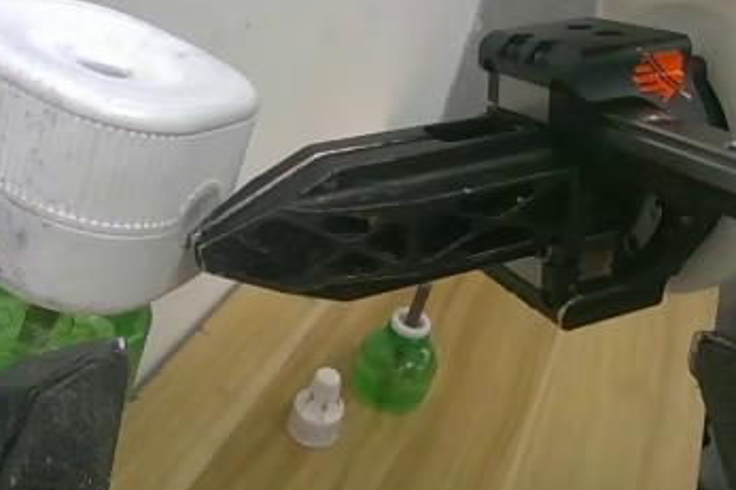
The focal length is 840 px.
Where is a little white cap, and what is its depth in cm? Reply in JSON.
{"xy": [317, 408], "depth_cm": 43.2}
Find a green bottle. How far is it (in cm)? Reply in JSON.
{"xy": [20, 334], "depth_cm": 14.8}
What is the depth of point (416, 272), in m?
0.15
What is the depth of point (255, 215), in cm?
13.4
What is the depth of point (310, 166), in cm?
14.5
